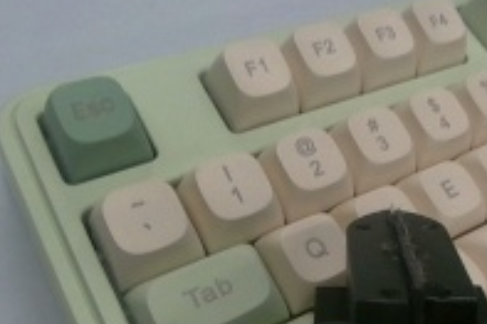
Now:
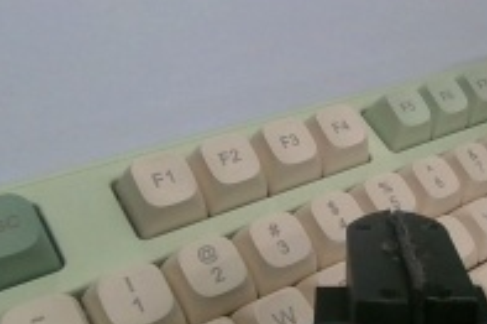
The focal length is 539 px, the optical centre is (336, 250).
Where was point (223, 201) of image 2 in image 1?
[317, 95]
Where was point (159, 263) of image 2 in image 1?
[255, 154]
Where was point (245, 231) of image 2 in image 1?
[344, 125]
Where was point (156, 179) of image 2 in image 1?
[249, 67]
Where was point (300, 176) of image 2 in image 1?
[396, 73]
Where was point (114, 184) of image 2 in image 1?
[203, 75]
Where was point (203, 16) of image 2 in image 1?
out of view
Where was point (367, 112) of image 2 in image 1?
[463, 9]
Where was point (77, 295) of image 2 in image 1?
[174, 184]
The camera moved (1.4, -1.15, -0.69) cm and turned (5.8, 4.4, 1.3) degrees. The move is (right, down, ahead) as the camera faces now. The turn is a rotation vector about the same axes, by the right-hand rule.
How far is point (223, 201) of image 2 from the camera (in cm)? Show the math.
Match in image 1: (317, 95)
Lens distortion: small
Without the rotation = (317, 95) rotated by (-5.8, -4.4, -1.3) degrees = (273, 153)
Parallax in x = 273 - 223 = 50 px
Pixels from centre = 273 - 336 = -63 px
Depth = (focal length * move right - pixels from centre * move ahead) / parallax = (539 * 1.4 - (-63) * (-0.69)) / 50 = (754.6 - 43.47) / 50 = 711.13 / 50 = 14.2 cm
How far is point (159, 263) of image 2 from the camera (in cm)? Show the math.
Match in image 1: (255, 154)
Lens distortion: small
Without the rotation = (255, 154) rotated by (-5.8, -4.4, -1.3) degrees = (212, 211)
Parallax in x = 212 - 159 = 53 px
Pixels from centre = 212 - 336 = -124 px
Depth = (focal length * move right - pixels from centre * move ahead) / parallax = (539 * 1.4 - (-124) * (-0.69)) / 53 = (754.6 - 85.56) / 53 = 669.04 / 53 = 12.6 cm
